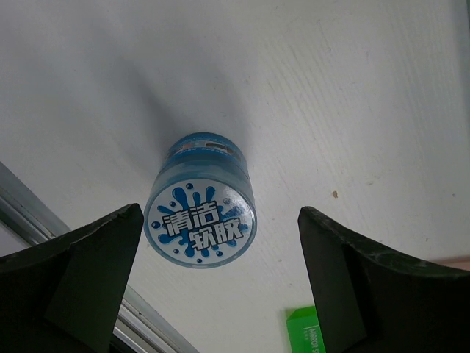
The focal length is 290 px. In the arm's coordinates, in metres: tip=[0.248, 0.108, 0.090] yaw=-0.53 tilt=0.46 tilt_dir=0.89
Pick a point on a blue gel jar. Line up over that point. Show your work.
Blue gel jar: pixel (200, 224)
Where the gripper would land: (218, 204)
Error right in the picture: about -0.011 m
Error up in the picture: about -0.013 m
Picture right, in the arm's axes = (cos(yaw), sin(yaw)) = (cos(-0.53), sin(-0.53)) = (0.863, -0.506)
Picture up, in the arm's axes = (-sin(yaw), cos(yaw)) = (0.506, 0.863)
Move = error right * picture right + error up * picture up = -0.011 * (0.863, -0.506) + (-0.013) * (0.506, 0.863) = (-0.016, -0.006) m
New position = tip + move = (0.248, 0.108) + (-0.016, -0.006) = (0.232, 0.102) m
Distance to move = sqrt((-0.016)^2 + (-0.006)^2) = 0.017 m
Already lined up (within 0.02 m)? 0.017 < 0.02, so yes
